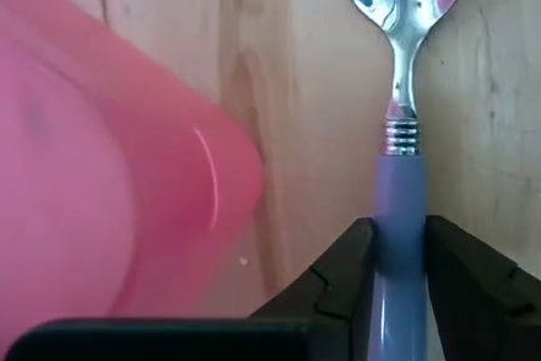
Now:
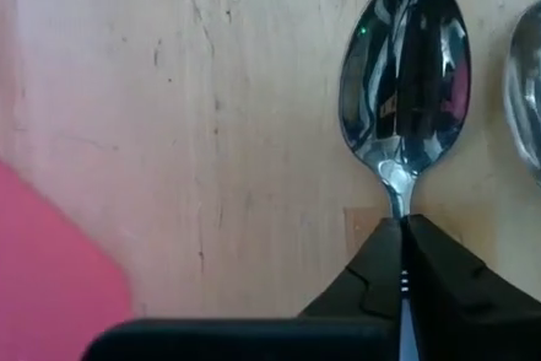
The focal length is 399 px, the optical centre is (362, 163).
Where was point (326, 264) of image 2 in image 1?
out of view
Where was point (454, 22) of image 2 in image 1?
out of view
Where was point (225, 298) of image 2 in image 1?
hidden
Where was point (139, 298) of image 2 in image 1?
hidden
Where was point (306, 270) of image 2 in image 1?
out of view
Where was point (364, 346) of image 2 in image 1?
on the gripper
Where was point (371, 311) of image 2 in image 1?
on the gripper
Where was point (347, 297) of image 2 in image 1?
on the gripper
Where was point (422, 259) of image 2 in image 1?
on the gripper
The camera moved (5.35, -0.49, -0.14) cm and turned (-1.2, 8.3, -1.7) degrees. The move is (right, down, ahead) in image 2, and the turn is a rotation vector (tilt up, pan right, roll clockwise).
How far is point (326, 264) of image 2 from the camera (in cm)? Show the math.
In image 1: out of view, so can't triangulate
Estimated depth ~ 10.3 cm
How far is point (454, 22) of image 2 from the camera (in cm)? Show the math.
In image 1: out of view, so can't triangulate
Estimated depth ~ 8.8 cm
